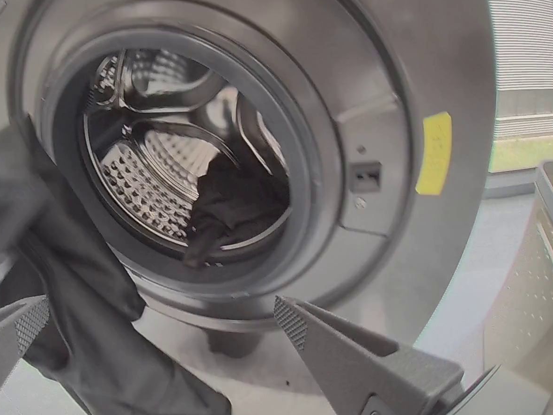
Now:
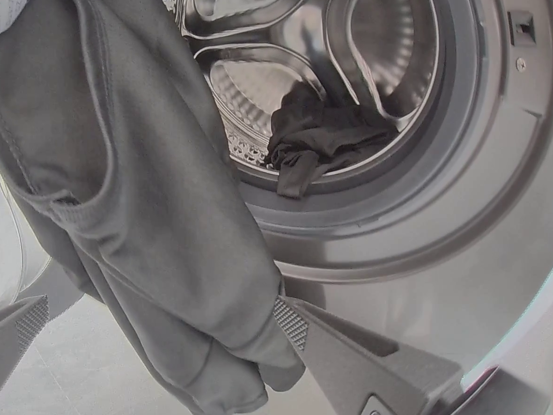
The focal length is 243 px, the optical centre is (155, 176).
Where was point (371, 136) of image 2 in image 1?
[267, 211]
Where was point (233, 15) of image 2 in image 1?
[164, 94]
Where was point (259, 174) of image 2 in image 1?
[172, 246]
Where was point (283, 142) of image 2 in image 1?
[199, 211]
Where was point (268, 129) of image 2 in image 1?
[194, 188]
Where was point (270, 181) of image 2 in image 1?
[179, 252]
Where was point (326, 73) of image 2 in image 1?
[241, 148]
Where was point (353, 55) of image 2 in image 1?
[264, 136]
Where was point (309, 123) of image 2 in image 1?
[219, 198]
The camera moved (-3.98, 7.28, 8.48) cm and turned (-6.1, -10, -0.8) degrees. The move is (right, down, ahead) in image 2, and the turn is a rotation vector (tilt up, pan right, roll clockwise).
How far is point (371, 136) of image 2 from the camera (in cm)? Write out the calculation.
Match in image 1: (267, 211)
Lens distortion: too large to triangulate
Estimated depth ≈ 24.1 cm
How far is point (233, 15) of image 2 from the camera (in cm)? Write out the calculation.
Match in image 1: (164, 94)
Lens distortion: too large to triangulate
Estimated depth ≈ 39.4 cm
